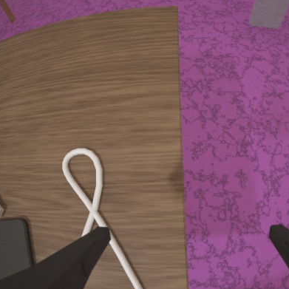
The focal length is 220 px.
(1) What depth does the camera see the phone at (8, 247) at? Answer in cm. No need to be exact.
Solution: 19cm.
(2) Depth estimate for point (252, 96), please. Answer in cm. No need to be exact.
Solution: Somewhere near 122cm.
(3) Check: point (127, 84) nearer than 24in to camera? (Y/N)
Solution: Y
